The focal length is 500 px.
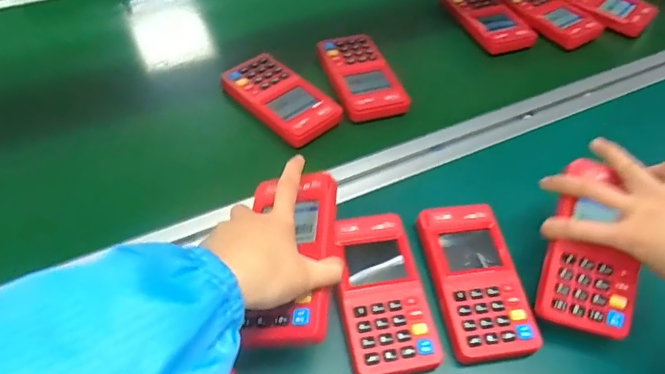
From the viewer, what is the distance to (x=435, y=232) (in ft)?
1.470

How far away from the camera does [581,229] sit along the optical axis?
391mm

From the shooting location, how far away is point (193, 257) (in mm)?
269

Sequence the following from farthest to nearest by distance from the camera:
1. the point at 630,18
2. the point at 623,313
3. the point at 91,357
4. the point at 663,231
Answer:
the point at 630,18
the point at 623,313
the point at 663,231
the point at 91,357

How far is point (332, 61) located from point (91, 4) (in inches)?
13.04

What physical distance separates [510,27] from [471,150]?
7.97 inches

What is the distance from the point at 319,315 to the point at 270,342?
38 mm

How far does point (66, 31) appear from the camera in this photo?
2.014 feet

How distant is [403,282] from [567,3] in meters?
0.500

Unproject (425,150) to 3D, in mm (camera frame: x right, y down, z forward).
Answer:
(100, -39, 539)

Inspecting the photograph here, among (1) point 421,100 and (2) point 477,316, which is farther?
(1) point 421,100

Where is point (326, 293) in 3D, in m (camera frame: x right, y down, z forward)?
(-0.004, 0.075, 0.349)

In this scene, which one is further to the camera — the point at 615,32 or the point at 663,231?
the point at 615,32

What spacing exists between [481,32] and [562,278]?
0.358 m

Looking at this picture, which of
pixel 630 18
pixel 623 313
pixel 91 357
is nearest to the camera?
pixel 91 357

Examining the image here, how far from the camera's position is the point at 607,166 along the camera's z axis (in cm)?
41.5

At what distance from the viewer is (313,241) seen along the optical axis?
369mm

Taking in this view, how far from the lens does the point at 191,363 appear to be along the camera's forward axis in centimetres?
24.6

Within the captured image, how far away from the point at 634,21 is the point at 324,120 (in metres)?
0.458

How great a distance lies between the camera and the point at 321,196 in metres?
0.392

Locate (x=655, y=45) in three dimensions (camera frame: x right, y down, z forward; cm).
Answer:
(44.1, -19.4, 68.1)

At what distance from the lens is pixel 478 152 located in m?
0.543

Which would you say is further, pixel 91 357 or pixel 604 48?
pixel 604 48
